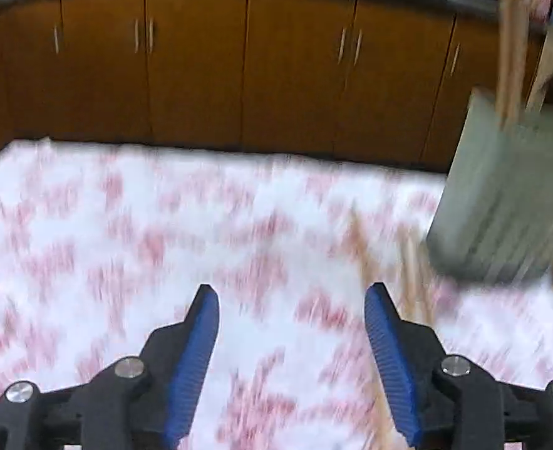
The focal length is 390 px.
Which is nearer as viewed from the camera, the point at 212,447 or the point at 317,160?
the point at 212,447

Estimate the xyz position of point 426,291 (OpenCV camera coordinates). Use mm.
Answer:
(120, 54, 291)

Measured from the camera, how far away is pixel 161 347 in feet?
0.288

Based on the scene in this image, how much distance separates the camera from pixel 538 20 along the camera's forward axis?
1426mm

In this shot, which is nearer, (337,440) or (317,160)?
(337,440)

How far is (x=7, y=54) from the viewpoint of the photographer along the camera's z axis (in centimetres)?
124.3

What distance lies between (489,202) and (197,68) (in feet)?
4.230

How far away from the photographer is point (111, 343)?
0.234 metres

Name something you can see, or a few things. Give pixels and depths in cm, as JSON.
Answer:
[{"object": "pale green ribbed utensil holder", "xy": [512, 193], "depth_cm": 23.4}, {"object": "table", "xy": [76, 266], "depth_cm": 28.0}]

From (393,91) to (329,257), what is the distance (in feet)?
4.004

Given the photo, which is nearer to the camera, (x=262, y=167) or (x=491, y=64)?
(x=262, y=167)

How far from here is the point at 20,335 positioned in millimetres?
224

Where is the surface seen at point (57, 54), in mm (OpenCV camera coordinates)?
(-895, -670, 1262)

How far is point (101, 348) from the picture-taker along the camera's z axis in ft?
0.755

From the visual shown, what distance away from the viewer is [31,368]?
20.7 centimetres

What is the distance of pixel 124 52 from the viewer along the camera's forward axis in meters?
1.270

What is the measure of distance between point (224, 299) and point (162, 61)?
127.8cm

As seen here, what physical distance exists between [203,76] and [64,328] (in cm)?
127.1
